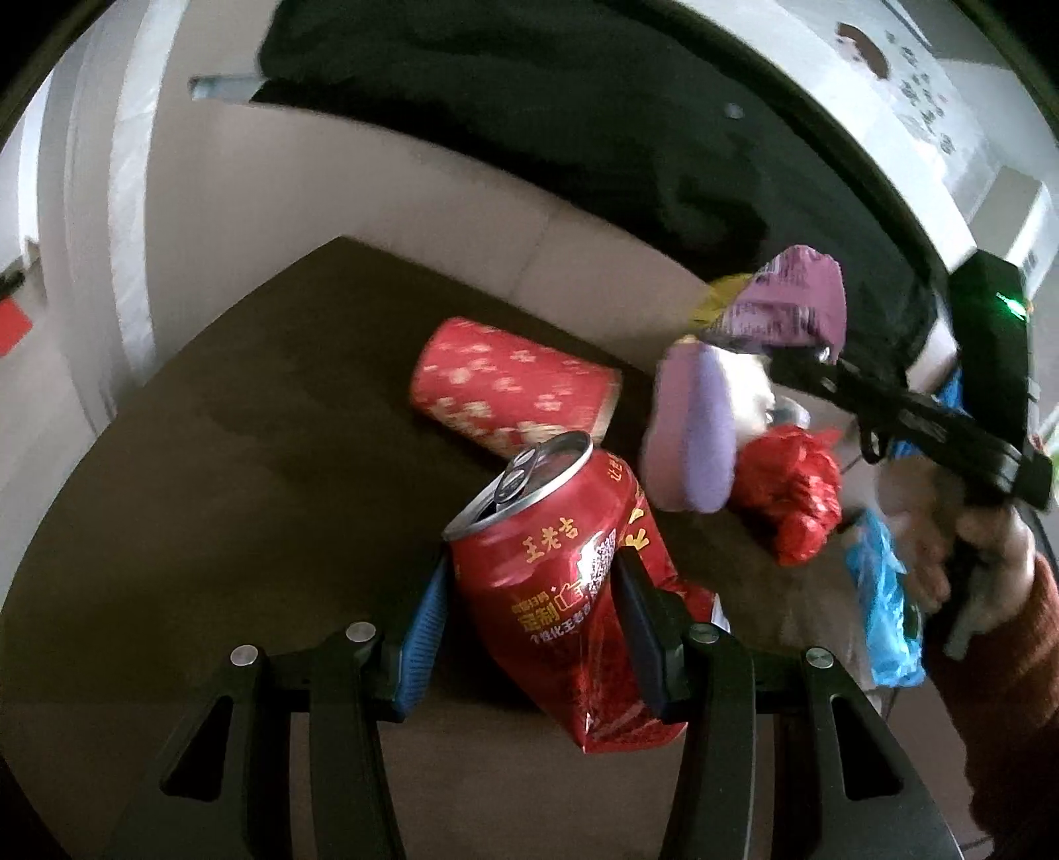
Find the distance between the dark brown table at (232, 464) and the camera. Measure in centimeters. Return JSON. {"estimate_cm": 13.7}
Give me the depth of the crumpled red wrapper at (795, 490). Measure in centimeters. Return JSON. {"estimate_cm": 25.5}
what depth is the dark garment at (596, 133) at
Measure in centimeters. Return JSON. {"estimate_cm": 21.1}
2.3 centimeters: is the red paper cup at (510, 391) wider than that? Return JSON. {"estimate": true}
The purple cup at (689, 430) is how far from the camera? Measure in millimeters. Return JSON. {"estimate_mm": 220}
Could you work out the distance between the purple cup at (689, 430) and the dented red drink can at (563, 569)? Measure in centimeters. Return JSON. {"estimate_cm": 15.7}
